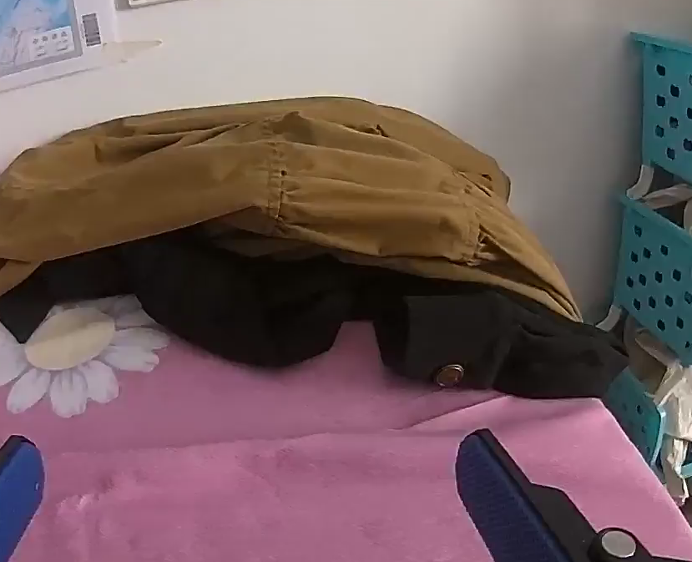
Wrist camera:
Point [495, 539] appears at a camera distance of 3.7 inches.
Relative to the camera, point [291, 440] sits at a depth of 8.0 inches.
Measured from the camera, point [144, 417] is 9.1 inches away.
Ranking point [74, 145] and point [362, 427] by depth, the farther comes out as point [74, 145].
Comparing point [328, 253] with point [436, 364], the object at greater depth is point [328, 253].
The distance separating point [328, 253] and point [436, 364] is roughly 3.6 inches.
